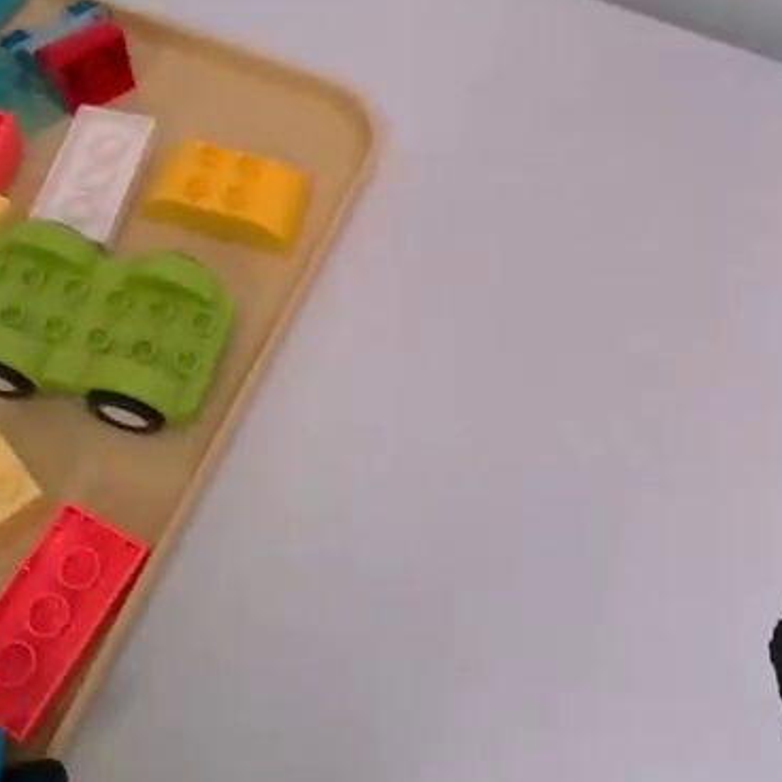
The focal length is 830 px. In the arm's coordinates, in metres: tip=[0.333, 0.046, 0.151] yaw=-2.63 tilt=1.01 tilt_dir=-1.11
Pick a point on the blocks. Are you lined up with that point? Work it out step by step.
Blocks: at (64, 608)
Going straight down, the gripper lands at: (327, 754)
Error right in the picture ≈ -0.082 m
Error up in the picture ≈ 0.039 m
Picture right, in the arm's axes = (cos(yaw), sin(yaw)) = (cos(-2.63), sin(-2.63)) = (-0.872, -0.490)
Picture up, in the arm's axes = (-sin(yaw), cos(yaw)) = (0.490, -0.872)
Move = error right × picture right + error up × picture up = -0.082 × (-0.872, -0.490) + 0.039 × (0.490, -0.872) = (0.091, 0.006) m
Target = tip + move = (0.333, 0.046) + (0.091, 0.006) = (0.424, 0.052) m
Length of the move = √(0.091² + 0.006²) = 0.091 m
Lined up (within 0.02 m)? 0.091 ≥ 0.02, so no
